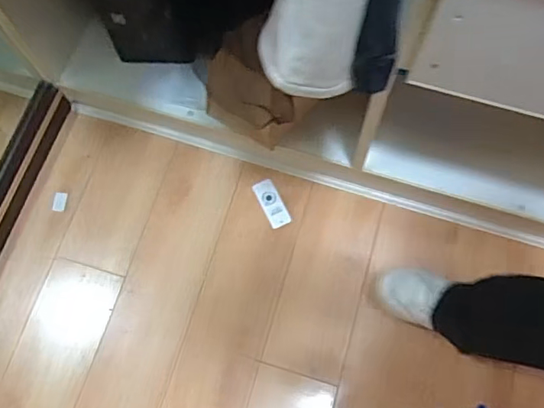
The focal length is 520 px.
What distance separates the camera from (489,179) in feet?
2.966

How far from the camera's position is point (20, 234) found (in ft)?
3.393

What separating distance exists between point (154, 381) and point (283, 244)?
344 millimetres

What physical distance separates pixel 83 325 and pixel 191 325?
0.645 feet

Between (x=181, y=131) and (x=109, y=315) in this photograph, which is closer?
(x=109, y=315)

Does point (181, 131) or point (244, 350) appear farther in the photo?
point (181, 131)

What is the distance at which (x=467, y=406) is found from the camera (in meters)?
0.883

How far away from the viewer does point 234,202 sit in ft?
3.400

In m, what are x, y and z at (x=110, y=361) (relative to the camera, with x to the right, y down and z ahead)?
(-0.285, 0.279, 0.927)

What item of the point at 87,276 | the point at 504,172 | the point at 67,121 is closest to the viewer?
the point at 504,172

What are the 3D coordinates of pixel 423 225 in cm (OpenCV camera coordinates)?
(30.1, 4.2, 104.3)

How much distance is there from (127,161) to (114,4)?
30.4cm

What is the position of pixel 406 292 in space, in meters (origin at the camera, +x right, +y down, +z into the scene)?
(0.227, 0.148, 0.882)

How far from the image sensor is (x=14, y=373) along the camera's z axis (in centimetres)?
95.1

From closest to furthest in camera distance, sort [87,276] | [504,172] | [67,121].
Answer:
1. [504,172]
2. [87,276]
3. [67,121]

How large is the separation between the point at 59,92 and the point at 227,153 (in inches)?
14.25

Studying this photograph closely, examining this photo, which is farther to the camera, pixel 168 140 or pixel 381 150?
pixel 168 140

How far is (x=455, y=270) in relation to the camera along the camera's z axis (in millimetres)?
1037

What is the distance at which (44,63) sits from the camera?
38.61 inches

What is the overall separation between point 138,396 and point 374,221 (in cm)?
54.7

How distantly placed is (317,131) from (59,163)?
0.525 meters

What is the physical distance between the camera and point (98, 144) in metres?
1.059

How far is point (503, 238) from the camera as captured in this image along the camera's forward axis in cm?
102.6
